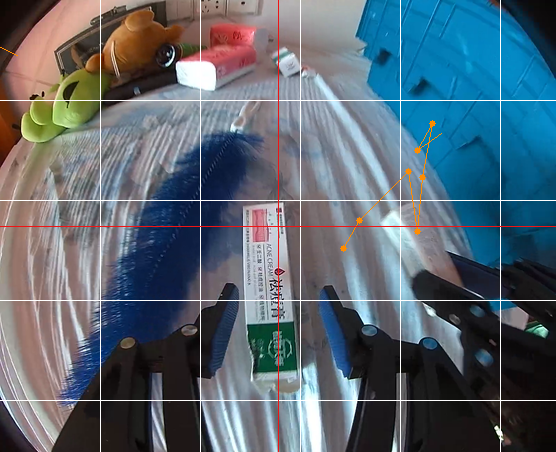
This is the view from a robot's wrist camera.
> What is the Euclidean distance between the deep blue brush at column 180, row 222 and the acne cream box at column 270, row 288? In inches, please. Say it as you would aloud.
four inches
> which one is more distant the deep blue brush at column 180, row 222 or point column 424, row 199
point column 424, row 199
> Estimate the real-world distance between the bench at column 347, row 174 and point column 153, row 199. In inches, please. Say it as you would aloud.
eight inches
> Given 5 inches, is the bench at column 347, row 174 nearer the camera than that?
no
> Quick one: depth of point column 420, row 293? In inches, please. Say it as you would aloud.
four inches
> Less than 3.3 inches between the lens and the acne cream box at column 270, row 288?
no
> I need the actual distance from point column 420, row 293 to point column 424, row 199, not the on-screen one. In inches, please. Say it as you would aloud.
seven inches
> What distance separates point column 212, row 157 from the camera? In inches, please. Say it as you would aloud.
seven inches
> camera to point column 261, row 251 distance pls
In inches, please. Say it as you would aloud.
six inches
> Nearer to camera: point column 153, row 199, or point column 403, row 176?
point column 153, row 199
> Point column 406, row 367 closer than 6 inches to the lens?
yes
